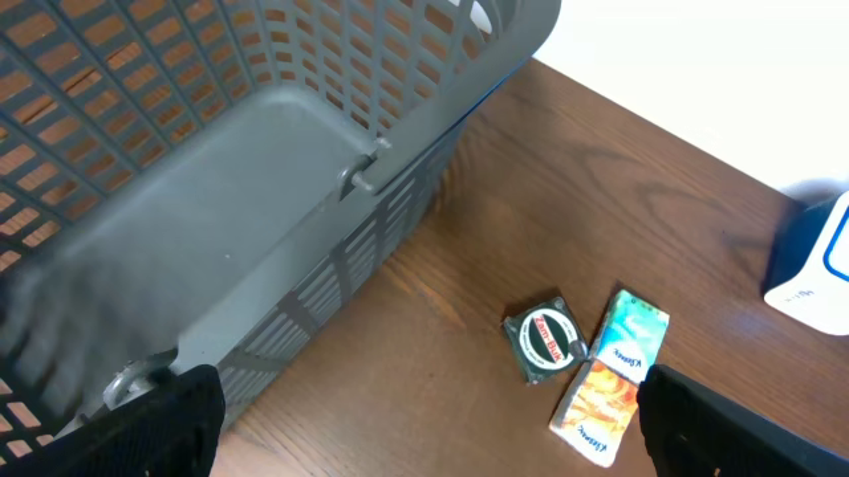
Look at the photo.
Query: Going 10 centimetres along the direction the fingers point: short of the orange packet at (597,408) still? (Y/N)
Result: Y
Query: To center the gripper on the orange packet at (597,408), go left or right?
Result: right
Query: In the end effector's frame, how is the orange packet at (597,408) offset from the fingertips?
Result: right 14.8 centimetres / down 22.6 centimetres / forward 20.1 centimetres
